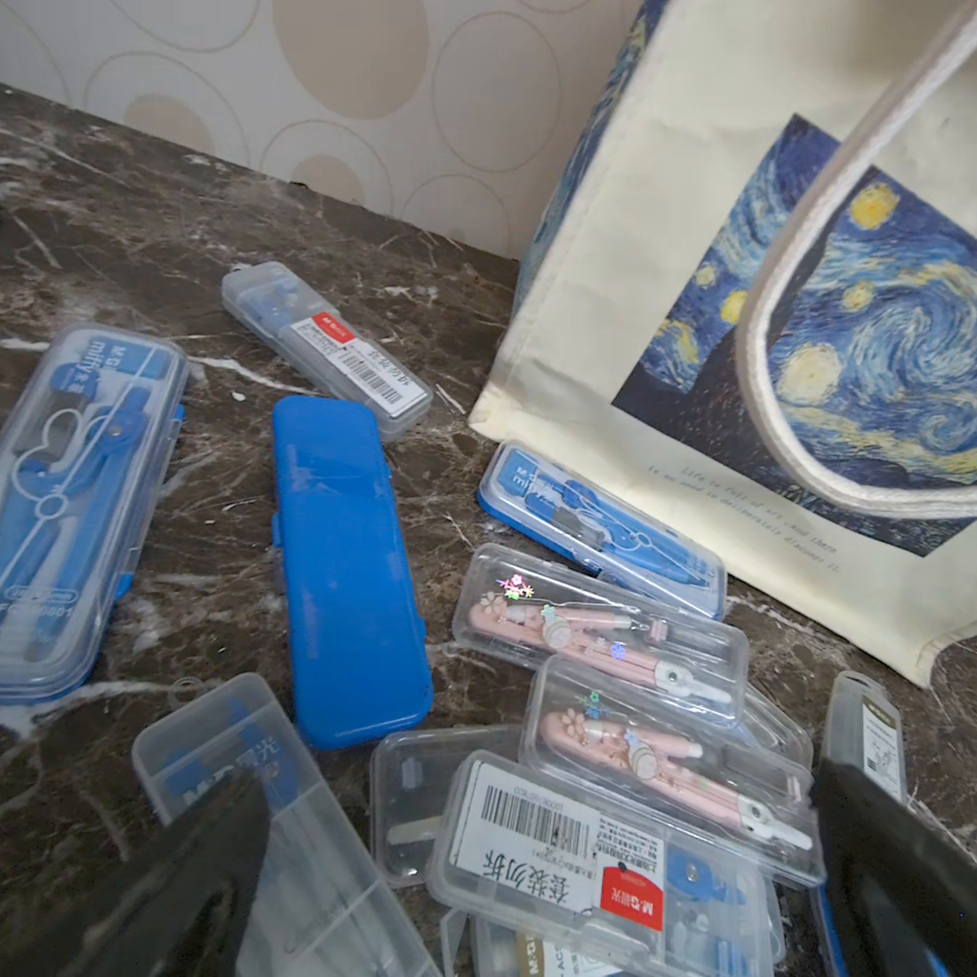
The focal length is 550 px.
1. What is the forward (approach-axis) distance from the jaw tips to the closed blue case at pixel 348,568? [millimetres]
around 131mm
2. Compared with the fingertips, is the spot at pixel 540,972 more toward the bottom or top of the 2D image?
bottom
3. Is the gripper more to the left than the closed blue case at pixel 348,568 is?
no
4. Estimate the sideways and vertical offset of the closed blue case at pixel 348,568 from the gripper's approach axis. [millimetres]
left by 81mm; down by 46mm
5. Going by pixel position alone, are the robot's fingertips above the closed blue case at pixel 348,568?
no
